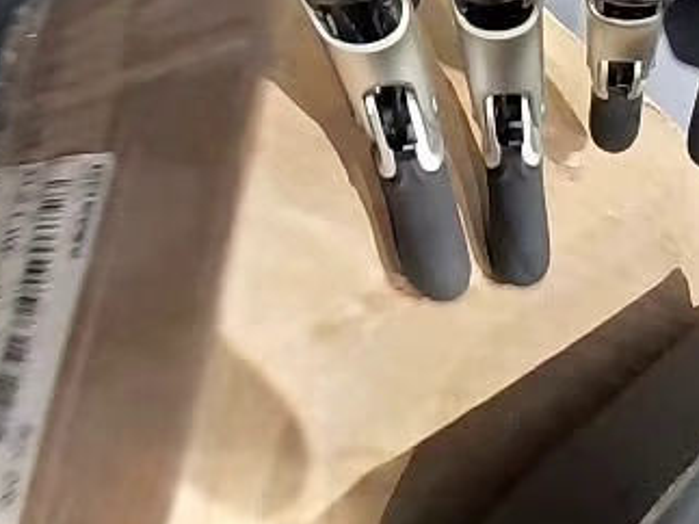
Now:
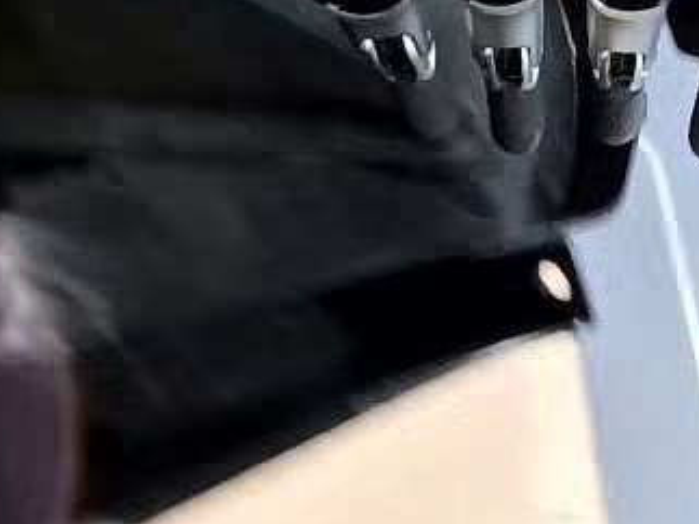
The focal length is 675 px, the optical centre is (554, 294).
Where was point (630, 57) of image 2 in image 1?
on the gripper
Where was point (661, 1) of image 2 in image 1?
on the gripper
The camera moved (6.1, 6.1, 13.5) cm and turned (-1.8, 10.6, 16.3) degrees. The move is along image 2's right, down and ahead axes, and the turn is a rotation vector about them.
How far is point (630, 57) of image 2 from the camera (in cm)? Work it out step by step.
In image 1: it moves with the camera, so can't triangulate
Depth ≈ 14.5 cm
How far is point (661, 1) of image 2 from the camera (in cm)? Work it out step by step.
In image 1: it moves with the camera, so can't triangulate
Depth ≈ 12.9 cm
